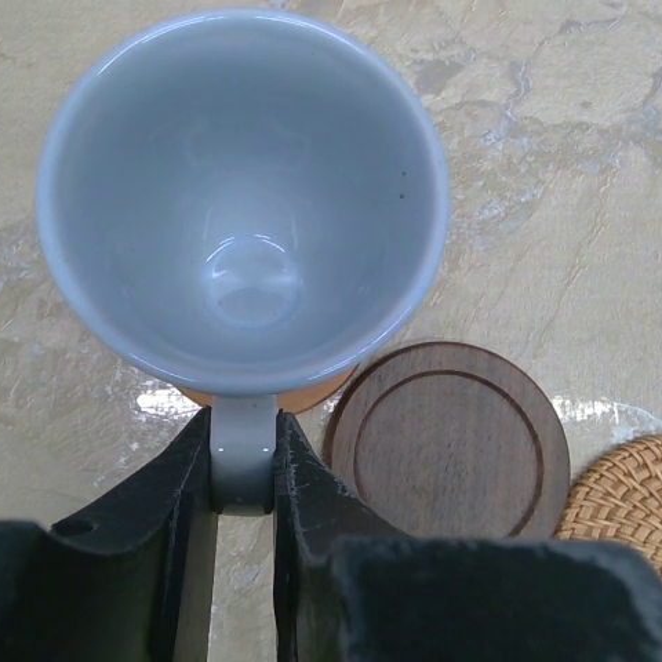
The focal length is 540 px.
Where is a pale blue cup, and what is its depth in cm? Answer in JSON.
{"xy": [240, 207], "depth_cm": 15.4}
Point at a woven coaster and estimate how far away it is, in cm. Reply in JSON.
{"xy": [640, 510], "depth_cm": 19.5}
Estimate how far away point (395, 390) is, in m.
0.201
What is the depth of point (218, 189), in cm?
14.7
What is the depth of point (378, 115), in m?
0.120
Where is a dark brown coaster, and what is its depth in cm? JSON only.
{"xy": [447, 442], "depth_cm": 19.8}
